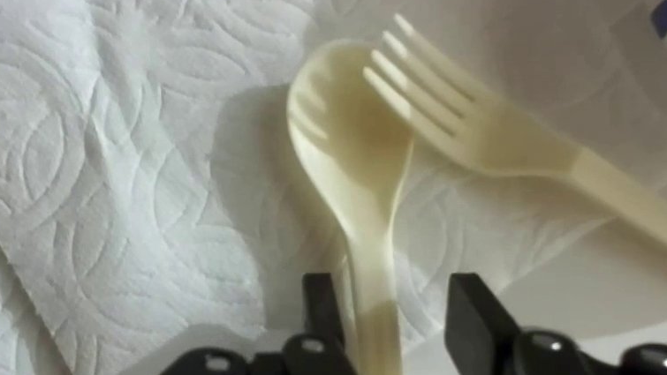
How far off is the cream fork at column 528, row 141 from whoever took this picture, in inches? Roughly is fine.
7
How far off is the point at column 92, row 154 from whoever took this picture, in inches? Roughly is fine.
7
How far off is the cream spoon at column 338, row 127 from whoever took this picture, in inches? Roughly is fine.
7
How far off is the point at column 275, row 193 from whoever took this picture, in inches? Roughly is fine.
7
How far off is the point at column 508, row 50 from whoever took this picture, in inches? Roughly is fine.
8
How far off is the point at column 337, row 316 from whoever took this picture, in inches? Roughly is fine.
6
